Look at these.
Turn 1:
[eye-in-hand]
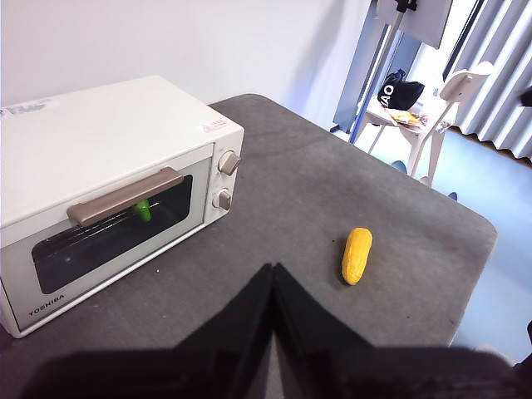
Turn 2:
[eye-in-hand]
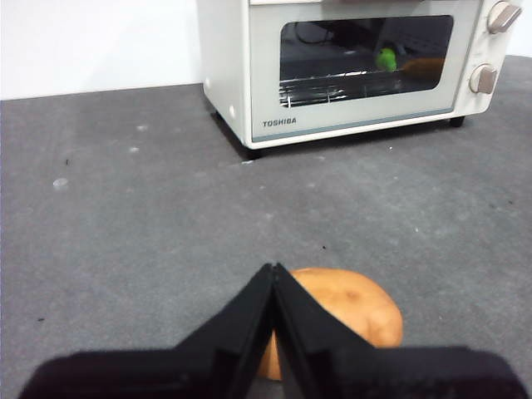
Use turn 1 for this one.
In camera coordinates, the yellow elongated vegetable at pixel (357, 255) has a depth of 0.66 m.
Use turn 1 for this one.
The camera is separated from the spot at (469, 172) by 2.98 m.
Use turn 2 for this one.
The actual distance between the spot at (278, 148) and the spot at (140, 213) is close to 0.20 m.
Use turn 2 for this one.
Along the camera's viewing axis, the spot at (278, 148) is 0.50 m out.
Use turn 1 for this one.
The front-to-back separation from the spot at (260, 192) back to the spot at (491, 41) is 2.24 m.
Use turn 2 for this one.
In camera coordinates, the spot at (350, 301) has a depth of 0.20 m.
